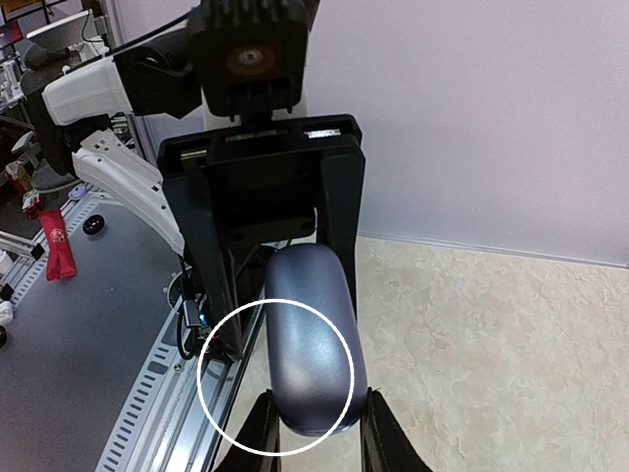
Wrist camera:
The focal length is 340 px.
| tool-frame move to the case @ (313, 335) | 0.002 meters left, 0.031 meters up, 0.000 meters back |
